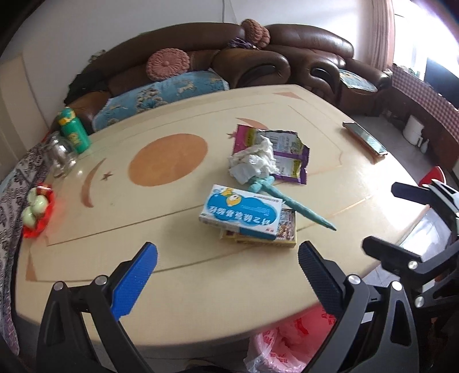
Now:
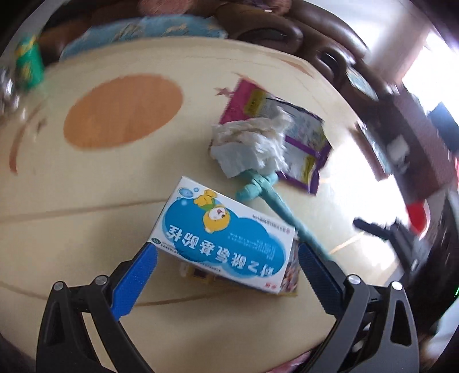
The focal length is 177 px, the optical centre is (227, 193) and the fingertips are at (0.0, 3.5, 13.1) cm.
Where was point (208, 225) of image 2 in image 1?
[229, 203]
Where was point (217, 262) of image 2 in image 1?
[236, 219]
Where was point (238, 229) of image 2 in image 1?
[246, 203]
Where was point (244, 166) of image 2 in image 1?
[249, 175]
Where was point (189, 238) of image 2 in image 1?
[220, 210]
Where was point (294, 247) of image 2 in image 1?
[288, 213]
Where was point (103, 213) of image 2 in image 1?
[170, 216]
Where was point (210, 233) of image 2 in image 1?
[231, 206]
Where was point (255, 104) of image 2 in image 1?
[251, 138]
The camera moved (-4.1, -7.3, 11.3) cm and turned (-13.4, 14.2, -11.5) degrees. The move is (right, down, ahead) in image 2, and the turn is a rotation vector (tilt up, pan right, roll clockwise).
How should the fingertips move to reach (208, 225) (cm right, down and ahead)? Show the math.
Same point in image 1: (229, 203)
Lens distortion: small
Corrected for the turn = (229, 203) rotated by (13.4, -14.2, 11.5) degrees = (186, 157)
Disparity in y = 157 - 225 = -68 px
Pixels from centre = 157 - 193 = -36 px
Depth = (focal length · move down - pixels from centre · move ahead) / disparity = (177 · (-7.3) - (-36) · 11.3) / (-68) = (-1292.1 - (-406.8)) / (-68) = -885.3 / (-68) = 13.0 cm
Right of the camera = (x - centre x) · depth / focal length = (208 - 227) · 13.0 / 177 = -1.4 cm
Down from the camera = (y - centre y) · depth / focal length = (225 - 193) · 13.0 / 177 = 2.4 cm
Offset = (right, down, depth) - fingertips = (-1.4, 2.4, 13.0) - (0.0, 3.5, 13.1) = (-1.4, -1.1, -0.1) cm
Is that point where the fingertips would close? maybe
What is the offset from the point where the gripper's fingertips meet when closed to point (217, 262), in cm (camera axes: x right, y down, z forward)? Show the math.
Same point in image 1: (236, 219)
Lens distortion: small
Corrected for the turn = (236, 219) rotated by (13.4, -14.2, 11.5) degrees = (191, 174)
Disparity in y = 174 - 262 = -88 px
Pixels from centre = 174 - 193 = -19 px
Depth = (focal length · move down - pixels from centre · move ahead) / disparity = (177 · (-7.3) - (-19) · 11.3) / (-88) = (-1292.1 - (-214.7)) / (-88) = -1077.4 / (-88) = 12.2 cm
Right of the camera ≈ -0.8 cm
Down from the camera ≈ 5.1 cm
Offset = (right, down, depth) - fingertips = (-0.8, 5.1, 12.2) - (0.0, 3.5, 13.1) = (-0.8, 1.6, -0.9) cm
Is that point where the fingertips would close? maybe
